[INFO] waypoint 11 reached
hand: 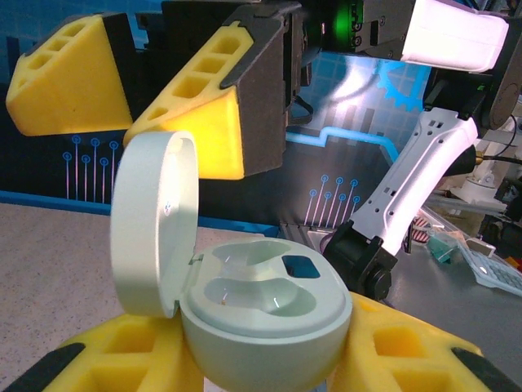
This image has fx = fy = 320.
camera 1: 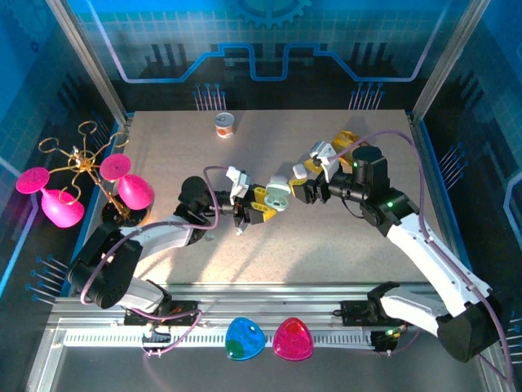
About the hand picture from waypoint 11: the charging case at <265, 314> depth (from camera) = 6.0 centimetres
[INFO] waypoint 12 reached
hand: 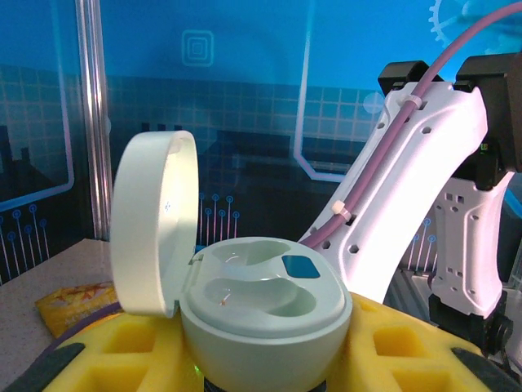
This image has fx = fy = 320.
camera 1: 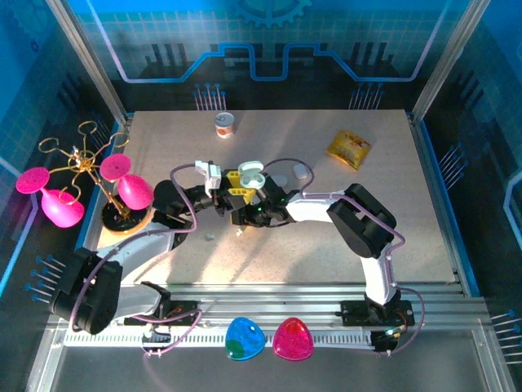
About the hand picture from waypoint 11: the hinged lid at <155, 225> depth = 5.3 centimetres
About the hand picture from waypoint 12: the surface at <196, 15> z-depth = 69.0 centimetres
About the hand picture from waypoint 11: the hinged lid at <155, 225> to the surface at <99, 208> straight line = 71.5 centimetres
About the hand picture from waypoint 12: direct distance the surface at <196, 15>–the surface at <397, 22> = 42.0 centimetres
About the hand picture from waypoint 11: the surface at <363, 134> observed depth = 69.9 centimetres
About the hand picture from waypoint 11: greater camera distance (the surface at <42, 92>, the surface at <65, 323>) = the surface at <65, 323>
